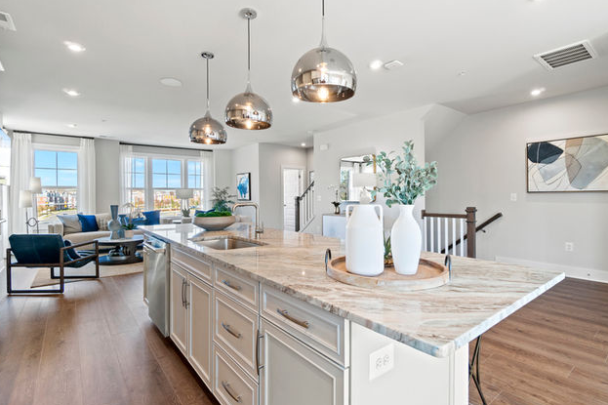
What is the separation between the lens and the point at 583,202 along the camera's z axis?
4.08 m

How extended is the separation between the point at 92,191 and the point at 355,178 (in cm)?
614

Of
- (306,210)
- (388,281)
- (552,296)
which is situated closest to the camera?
(388,281)

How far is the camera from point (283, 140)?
7777 millimetres

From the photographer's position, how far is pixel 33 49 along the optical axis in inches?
117

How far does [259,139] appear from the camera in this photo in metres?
7.63

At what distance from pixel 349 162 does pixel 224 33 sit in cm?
374

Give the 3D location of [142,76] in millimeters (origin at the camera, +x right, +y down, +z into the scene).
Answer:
(-1854, -1454, 3655)

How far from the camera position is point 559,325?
2740mm

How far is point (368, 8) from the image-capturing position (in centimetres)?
227

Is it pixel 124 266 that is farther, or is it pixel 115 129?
pixel 115 129

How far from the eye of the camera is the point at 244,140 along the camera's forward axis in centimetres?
783

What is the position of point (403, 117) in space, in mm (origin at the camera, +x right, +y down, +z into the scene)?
(1623, -1380, 5020)

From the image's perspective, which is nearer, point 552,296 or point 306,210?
point 552,296

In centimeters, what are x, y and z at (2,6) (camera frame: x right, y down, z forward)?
(-216, -141, 230)

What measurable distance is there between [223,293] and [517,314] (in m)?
2.95

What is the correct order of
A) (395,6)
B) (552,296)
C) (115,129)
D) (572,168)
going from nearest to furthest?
(395,6) < (552,296) < (572,168) < (115,129)

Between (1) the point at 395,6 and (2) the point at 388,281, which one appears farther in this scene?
(1) the point at 395,6

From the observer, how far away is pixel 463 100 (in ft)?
14.4

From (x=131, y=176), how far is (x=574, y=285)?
905 centimetres

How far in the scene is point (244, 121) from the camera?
2364 millimetres

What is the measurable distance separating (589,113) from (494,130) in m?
1.16

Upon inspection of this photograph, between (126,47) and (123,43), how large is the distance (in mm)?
79
